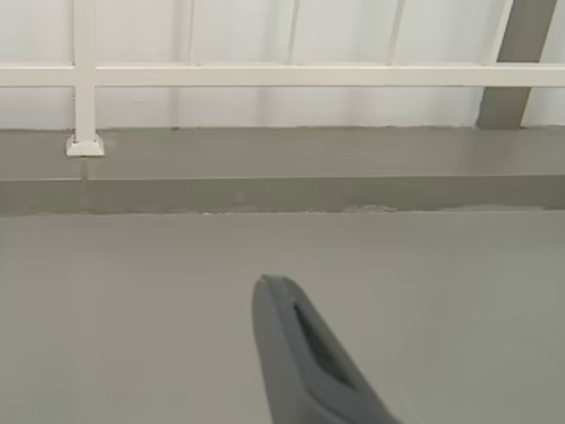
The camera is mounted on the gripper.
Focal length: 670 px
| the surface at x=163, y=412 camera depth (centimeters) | 72.8 |
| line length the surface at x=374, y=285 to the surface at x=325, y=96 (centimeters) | 47.0 |
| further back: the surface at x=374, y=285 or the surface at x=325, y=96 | surface at x=325, y=96 |
